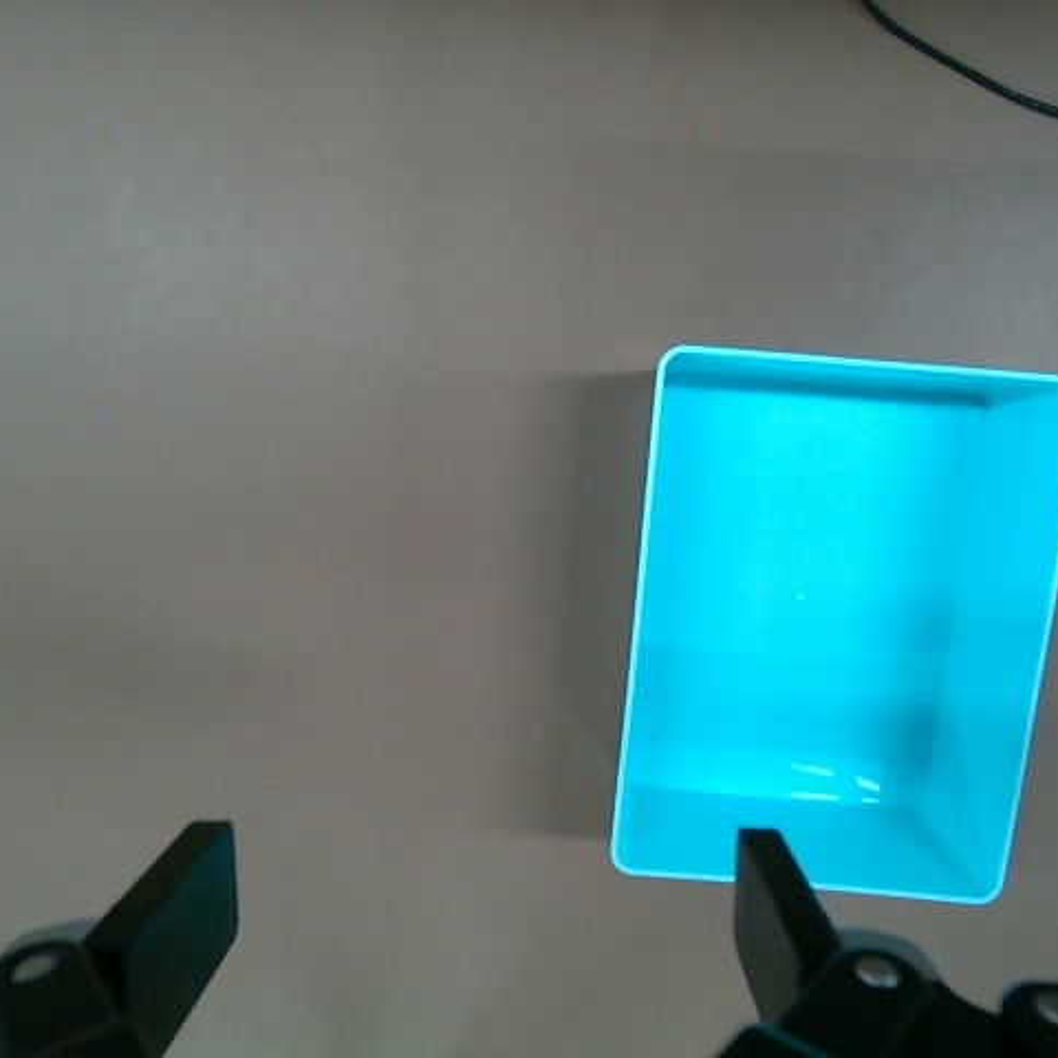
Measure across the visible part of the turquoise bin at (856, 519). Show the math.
True size ~ 24.1 cm
Edge pixels: (635, 604), (1045, 644)
Apparent size = sqrt((1045 - 635)**2 + (644 - 604)**2) = 412 px
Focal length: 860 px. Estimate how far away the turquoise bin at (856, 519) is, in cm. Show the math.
Depth = focal length * true size / apparent size = 860 * 24.1 / 412 = 50.3 cm
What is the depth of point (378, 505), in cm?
56.4
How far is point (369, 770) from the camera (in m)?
0.59
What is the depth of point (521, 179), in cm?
52.7
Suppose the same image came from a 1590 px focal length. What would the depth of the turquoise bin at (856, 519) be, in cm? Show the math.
Depth = focal length * true size / apparent size = 1590 * 24.1 / 412 = 93.0 cm
